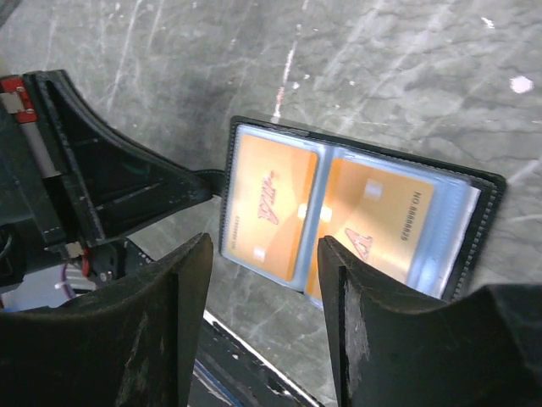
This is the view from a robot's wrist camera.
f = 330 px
Suppose you stand behind the camera facing the same way. Which shoulder, left or right, is the card holder at <415, 215> farther from? Left
Would someone who claims the card holder at <415, 215> lies right of the image centre be mistaken? No
